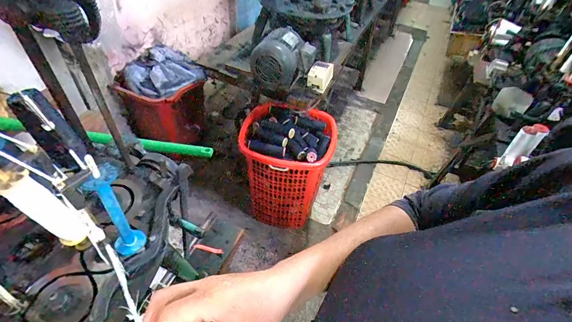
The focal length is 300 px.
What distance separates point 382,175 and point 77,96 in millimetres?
1550

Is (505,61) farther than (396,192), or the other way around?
(396,192)

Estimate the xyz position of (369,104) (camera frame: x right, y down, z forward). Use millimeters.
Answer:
(594, -405, 2174)

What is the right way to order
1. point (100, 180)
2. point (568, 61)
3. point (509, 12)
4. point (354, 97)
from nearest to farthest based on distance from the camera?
1. point (100, 180)
2. point (568, 61)
3. point (509, 12)
4. point (354, 97)

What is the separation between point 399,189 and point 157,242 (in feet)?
4.771

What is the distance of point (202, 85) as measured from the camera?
158.5cm

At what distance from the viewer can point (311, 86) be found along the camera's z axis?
1.147m

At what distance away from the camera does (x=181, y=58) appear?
1.489 meters

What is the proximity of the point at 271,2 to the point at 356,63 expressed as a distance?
3.593ft

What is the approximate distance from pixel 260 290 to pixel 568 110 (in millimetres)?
1123

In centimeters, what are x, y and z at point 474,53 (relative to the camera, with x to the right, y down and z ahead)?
(97.2, -55.4, 156.8)

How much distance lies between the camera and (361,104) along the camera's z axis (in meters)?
2.178

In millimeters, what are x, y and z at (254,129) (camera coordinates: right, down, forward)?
(-131, -129, 1247)

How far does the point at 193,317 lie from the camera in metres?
0.255

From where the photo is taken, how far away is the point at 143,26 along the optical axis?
4.897 ft

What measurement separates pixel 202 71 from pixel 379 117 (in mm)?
1209

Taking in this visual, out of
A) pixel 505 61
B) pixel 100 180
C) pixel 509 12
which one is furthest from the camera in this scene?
pixel 509 12

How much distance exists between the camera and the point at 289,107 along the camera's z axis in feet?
4.270

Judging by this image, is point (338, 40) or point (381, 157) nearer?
point (338, 40)

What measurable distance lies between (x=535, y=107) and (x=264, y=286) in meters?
1.131

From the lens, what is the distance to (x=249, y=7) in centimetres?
204.8

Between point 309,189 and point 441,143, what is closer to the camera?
point 309,189

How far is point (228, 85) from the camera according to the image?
1655 mm
